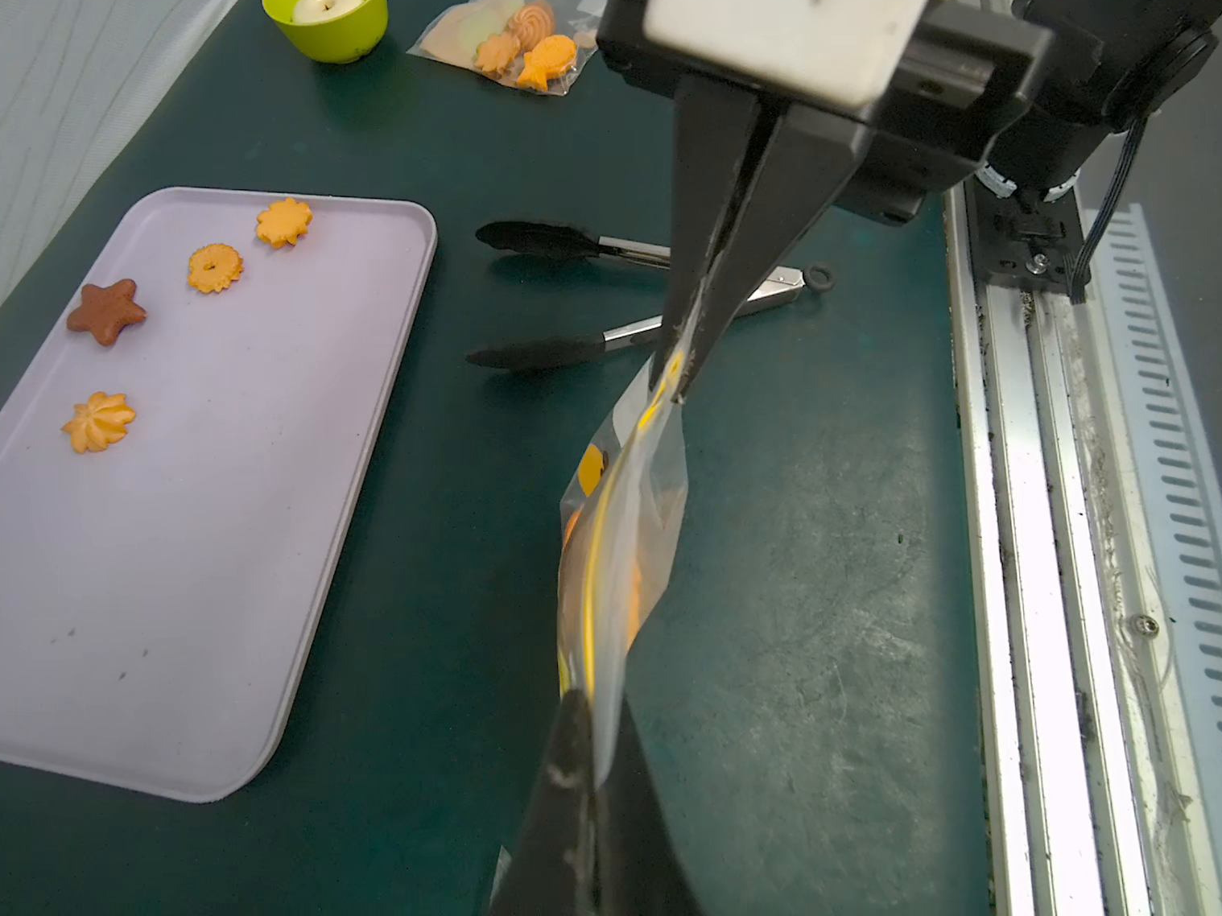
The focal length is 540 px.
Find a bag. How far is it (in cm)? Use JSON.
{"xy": [521, 35], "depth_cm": 49.8}
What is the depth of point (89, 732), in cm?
29.5
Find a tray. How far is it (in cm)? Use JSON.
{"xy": [92, 629], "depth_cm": 31.8}
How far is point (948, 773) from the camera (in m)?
0.26
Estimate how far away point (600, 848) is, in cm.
6.3
